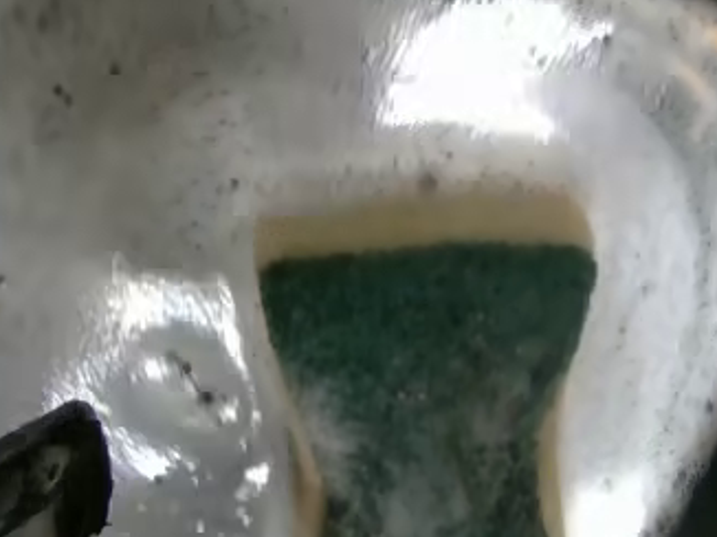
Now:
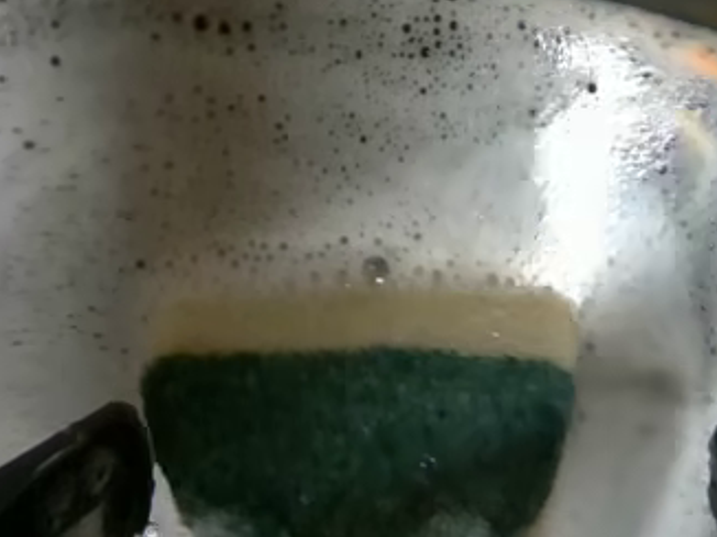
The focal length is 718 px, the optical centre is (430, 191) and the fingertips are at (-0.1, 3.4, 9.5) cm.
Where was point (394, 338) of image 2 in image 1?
[455, 235]
